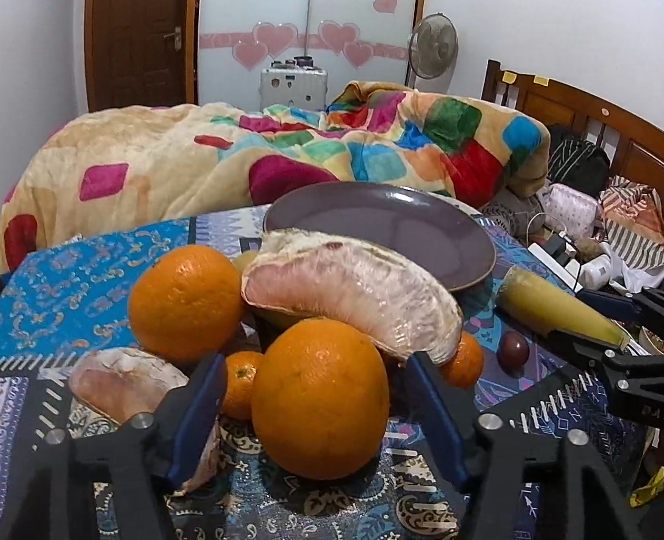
depth reading for the surface at (230, 534) (centimetres): 9.0
depth excess of the surface at (465, 386) over the surface at (285, 471) (centimetres): 2.2
measured depth of the surface at (421, 96) (centimetres): 75.8
camera-nearest of the surface at (144, 179) and the surface at (325, 124): surface at (144, 179)
sensor-to-surface at (535, 160) distance (centimetres): 62.3
line length the surface at (421, 96) to the surface at (465, 386) (centimetres): 82.8
